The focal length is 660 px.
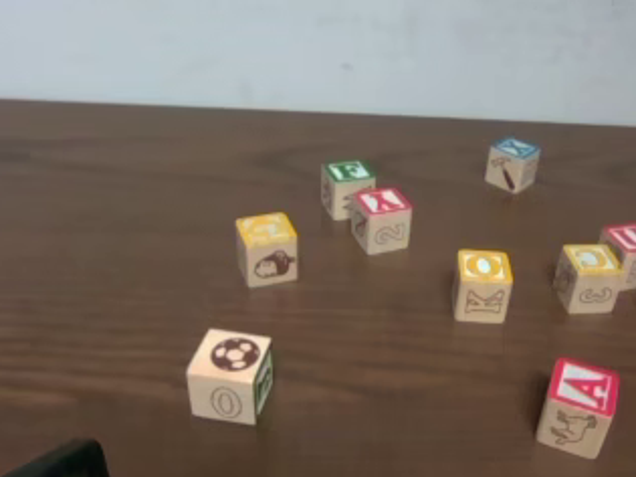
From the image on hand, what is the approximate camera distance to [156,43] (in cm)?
58.7

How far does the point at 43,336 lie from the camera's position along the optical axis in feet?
1.185

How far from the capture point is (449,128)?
1.946 feet

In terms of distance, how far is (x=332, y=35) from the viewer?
22.70 inches

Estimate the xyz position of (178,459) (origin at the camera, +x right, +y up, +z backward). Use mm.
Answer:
(-59, -96, -295)

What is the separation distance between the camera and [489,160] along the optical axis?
0.497m

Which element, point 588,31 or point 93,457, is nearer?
point 93,457

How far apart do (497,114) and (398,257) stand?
0.257 meters

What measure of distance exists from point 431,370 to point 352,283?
0.083 m

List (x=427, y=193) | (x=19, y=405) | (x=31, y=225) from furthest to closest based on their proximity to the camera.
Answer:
(x=427, y=193), (x=31, y=225), (x=19, y=405)

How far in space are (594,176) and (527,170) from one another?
0.248 ft

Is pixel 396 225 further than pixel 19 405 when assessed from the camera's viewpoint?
Yes

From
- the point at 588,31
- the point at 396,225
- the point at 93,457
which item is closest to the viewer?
the point at 93,457

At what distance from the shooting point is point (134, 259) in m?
0.418

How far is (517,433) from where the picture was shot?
0.300 m

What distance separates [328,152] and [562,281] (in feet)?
0.769

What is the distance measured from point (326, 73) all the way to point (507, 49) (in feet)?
0.542

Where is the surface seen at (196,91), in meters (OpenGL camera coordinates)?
(-0.104, 0.130, -0.608)

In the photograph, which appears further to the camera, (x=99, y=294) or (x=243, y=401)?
(x=99, y=294)

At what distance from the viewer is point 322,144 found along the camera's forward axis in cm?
55.7

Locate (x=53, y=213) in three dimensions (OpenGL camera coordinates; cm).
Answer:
(-17.0, 1.6, -46.2)

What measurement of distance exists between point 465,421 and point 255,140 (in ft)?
1.063

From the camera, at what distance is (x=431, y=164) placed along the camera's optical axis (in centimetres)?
53.0
